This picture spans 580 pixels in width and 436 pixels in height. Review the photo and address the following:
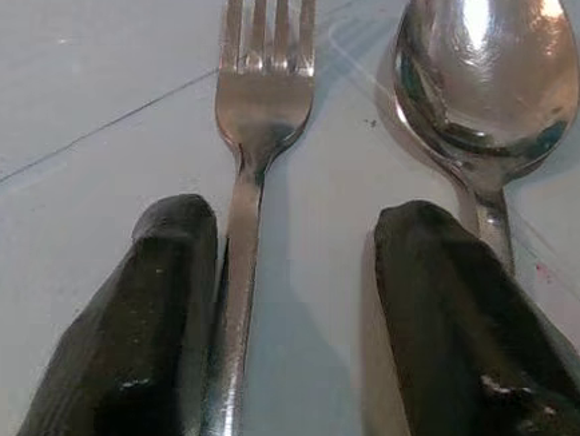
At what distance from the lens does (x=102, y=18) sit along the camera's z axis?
15.2cm

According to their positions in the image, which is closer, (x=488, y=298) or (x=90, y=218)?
(x=488, y=298)

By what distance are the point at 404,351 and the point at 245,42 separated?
0.091m

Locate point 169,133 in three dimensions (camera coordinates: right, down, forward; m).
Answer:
(-0.029, -0.020, 0.124)

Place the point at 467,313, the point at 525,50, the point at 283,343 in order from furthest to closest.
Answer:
the point at 525,50 → the point at 283,343 → the point at 467,313

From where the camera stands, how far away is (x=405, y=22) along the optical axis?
125 millimetres

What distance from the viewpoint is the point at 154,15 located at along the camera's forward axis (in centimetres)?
15.3

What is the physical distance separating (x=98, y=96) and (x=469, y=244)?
0.310 ft

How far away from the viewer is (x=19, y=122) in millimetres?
125

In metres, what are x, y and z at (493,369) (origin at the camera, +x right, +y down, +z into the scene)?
(0.023, 0.017, 0.066)

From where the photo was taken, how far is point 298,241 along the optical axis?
0.107 metres

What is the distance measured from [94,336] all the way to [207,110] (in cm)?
7.4

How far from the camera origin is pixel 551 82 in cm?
11.6

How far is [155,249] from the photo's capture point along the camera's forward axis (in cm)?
8.6

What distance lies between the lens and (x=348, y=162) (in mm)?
119

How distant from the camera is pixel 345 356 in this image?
9.4 cm

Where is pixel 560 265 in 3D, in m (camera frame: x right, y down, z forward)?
(0.051, 0.009, 0.107)

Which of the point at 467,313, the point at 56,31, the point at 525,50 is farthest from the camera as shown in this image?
the point at 56,31

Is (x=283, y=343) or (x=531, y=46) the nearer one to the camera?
(x=283, y=343)

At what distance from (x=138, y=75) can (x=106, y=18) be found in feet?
0.102

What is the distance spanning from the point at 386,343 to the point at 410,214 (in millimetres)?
23

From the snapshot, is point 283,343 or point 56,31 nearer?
point 283,343
